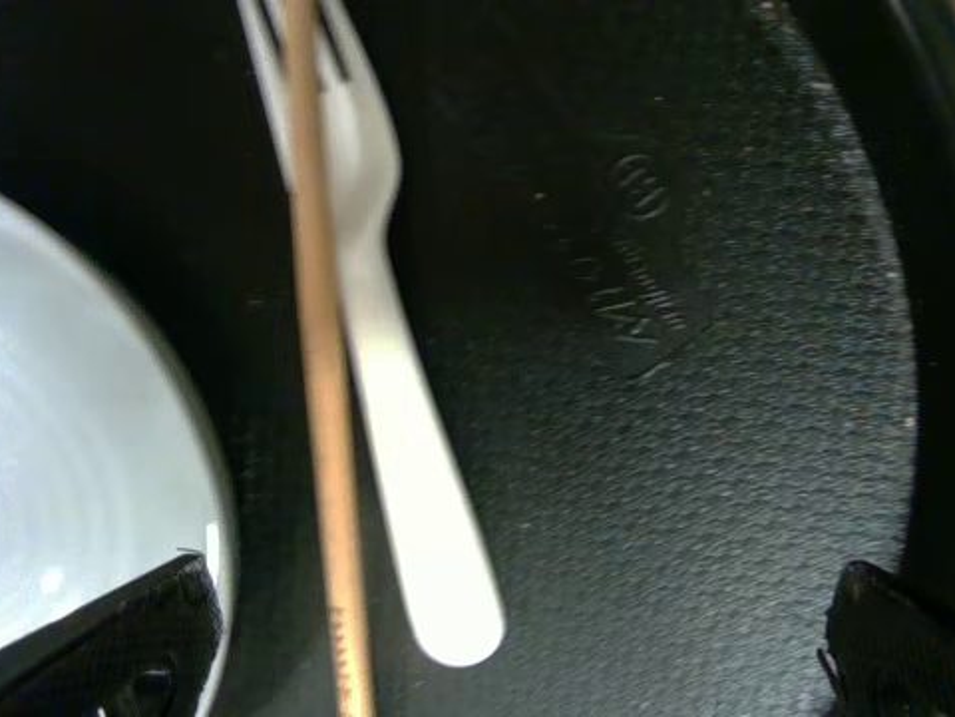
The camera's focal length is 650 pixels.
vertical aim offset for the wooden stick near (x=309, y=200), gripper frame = up 44 mm
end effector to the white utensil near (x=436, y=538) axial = 50 mm
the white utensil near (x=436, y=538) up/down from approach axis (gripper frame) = down 32 mm
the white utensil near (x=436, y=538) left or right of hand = left
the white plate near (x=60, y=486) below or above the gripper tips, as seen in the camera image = above
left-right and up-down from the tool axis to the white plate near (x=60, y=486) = left 121 mm, down 30 mm
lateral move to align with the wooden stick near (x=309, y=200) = left 46 mm
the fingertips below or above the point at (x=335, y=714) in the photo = above
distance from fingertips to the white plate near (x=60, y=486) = 141 mm
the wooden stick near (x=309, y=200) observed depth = 137 mm
